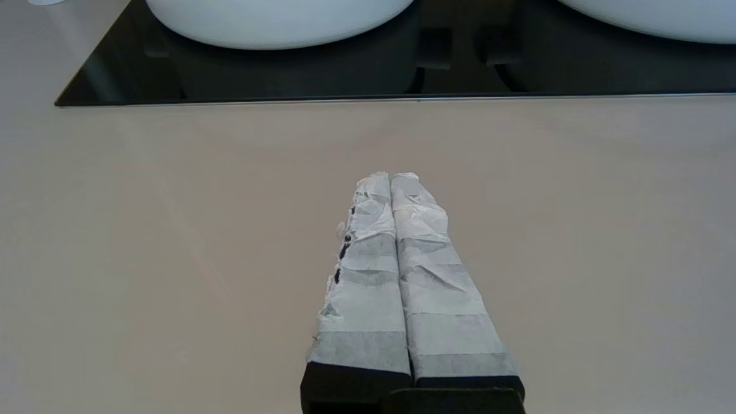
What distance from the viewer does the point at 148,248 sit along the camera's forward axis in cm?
26.6

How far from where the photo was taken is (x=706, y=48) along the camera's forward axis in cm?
39.2

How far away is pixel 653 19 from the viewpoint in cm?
39.0

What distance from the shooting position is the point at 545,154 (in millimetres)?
314

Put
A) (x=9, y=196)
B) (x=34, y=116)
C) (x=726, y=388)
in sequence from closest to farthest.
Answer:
1. (x=726, y=388)
2. (x=9, y=196)
3. (x=34, y=116)

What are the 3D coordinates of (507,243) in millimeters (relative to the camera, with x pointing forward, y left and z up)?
(265, -89, -23)

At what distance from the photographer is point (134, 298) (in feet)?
0.800

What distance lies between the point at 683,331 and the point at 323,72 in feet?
1.070

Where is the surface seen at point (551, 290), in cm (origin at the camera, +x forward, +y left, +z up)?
(24.4, -10.8, -4.9)

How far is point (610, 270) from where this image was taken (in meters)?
0.252

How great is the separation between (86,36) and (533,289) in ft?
1.668

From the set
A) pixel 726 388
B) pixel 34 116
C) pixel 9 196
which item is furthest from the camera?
pixel 34 116

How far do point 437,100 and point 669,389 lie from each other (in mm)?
251

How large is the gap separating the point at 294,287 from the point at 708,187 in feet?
0.969

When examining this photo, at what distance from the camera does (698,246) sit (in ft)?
0.863

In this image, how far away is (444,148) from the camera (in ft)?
1.044

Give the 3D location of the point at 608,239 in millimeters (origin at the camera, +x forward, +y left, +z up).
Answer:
(266, -155, -21)

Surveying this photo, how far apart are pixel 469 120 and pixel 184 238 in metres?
0.235

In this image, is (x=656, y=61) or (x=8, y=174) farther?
(x=656, y=61)

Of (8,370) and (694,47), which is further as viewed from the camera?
(694,47)

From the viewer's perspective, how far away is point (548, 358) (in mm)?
219

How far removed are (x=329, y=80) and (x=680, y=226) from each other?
0.946 feet

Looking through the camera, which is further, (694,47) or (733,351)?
(694,47)
